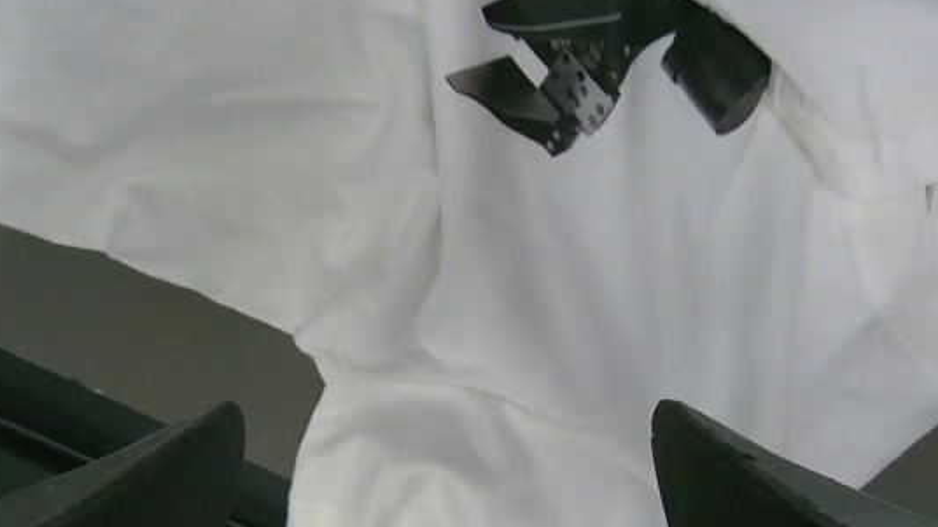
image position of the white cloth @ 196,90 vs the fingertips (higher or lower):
higher
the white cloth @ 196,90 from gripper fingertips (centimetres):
18.2
